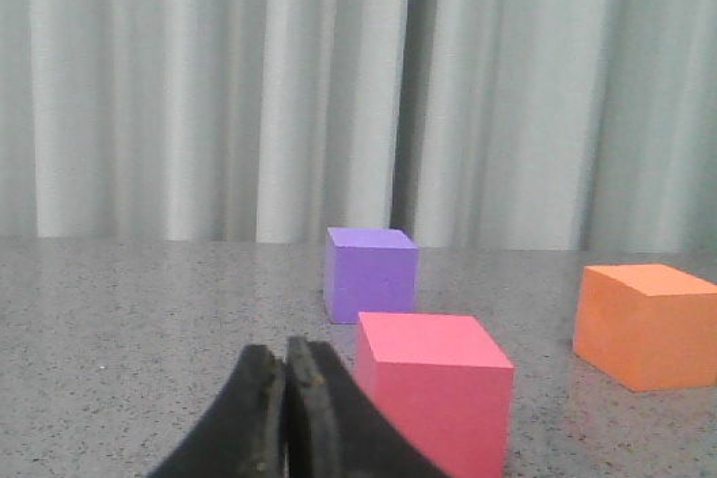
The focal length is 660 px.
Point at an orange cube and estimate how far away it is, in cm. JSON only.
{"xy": [645, 323], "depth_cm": 39.0}
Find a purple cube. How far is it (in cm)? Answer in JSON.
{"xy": [371, 262], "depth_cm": 47.3}
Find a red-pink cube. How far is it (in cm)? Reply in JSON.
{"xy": [432, 371], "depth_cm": 28.3}
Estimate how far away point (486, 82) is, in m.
0.73
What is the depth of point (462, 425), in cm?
29.0
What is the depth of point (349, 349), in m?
0.44
